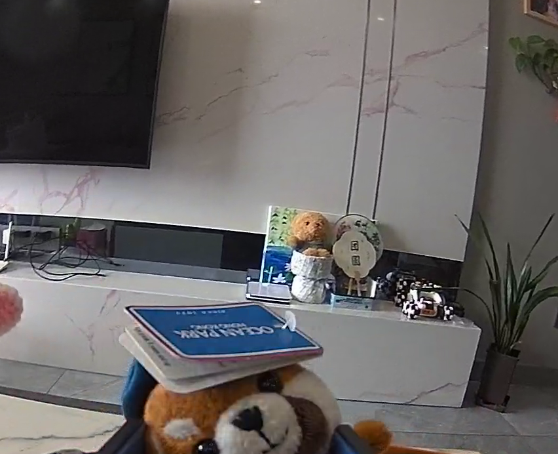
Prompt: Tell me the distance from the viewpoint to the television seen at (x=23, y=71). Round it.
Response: Close to 155 cm.

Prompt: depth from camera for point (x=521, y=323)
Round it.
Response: It's about 165 cm away.

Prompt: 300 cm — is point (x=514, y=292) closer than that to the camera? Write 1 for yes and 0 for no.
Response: 1

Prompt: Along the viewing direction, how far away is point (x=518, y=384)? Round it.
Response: Roughly 190 cm from the viewpoint.

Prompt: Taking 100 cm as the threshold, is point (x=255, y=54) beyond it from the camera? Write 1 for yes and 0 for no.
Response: 1

